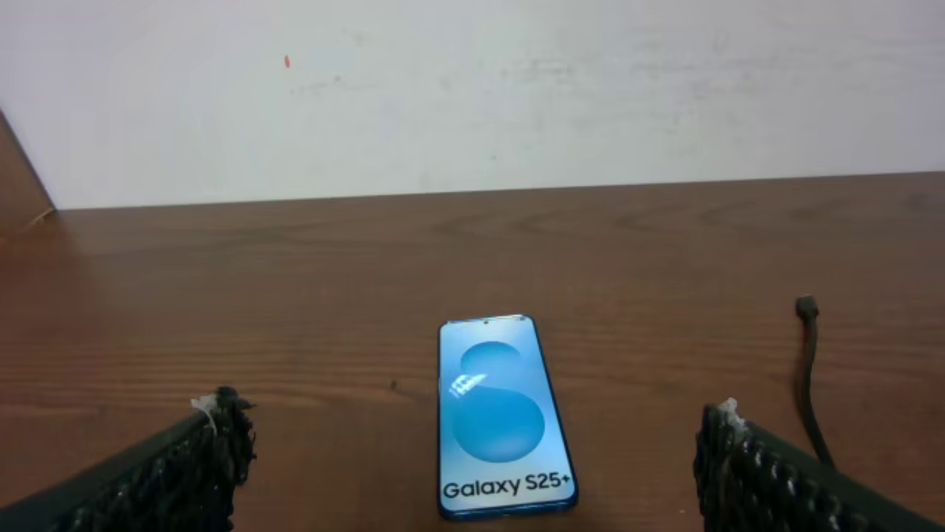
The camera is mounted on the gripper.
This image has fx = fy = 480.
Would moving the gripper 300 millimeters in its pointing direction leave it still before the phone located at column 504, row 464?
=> Nope.
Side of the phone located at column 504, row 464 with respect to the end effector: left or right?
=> Right.
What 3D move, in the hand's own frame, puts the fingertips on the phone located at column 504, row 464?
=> 16 millimeters to the right, 143 millimeters down, 119 millimeters forward.
